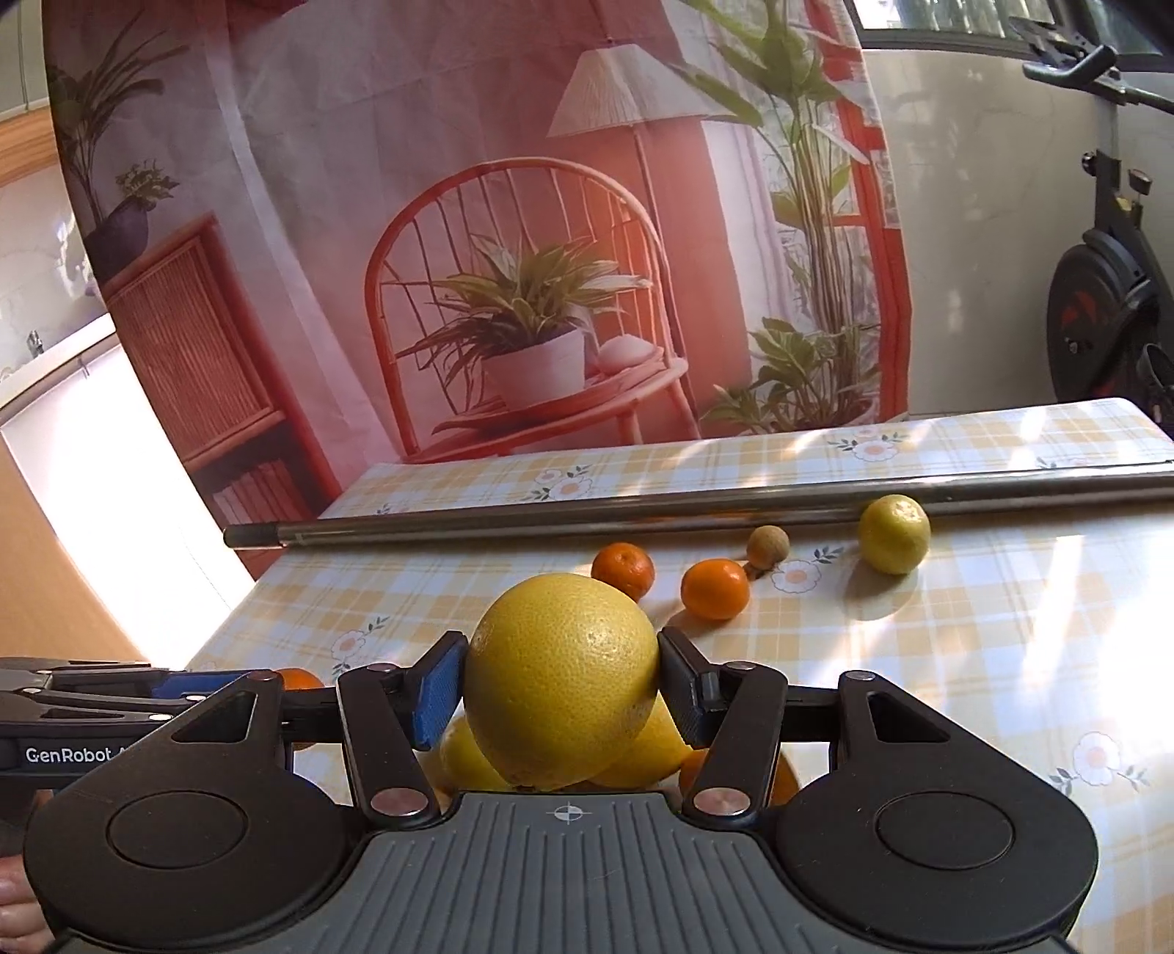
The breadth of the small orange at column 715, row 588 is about 40 mm.
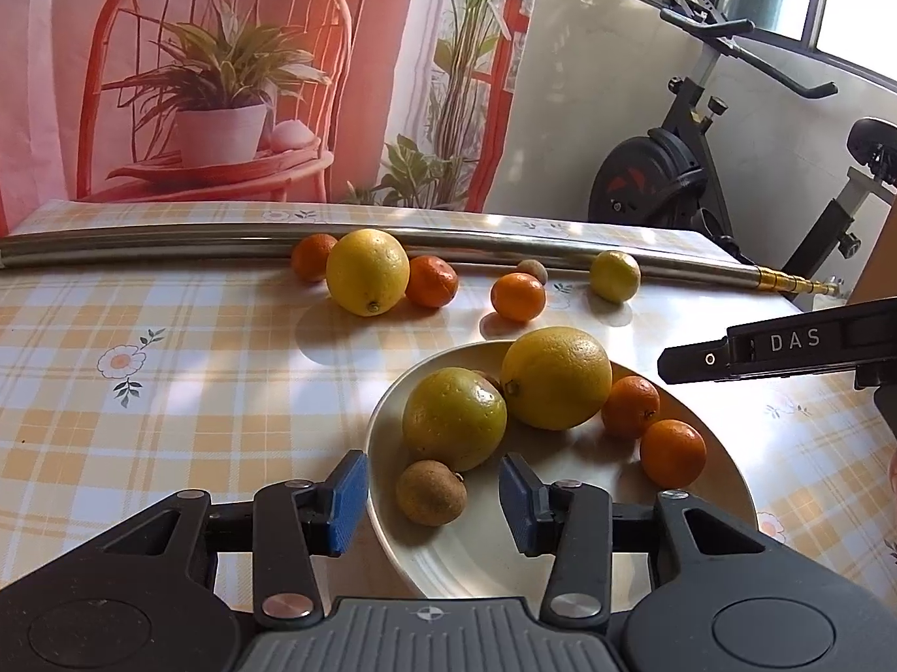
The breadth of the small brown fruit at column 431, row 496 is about 28 mm.
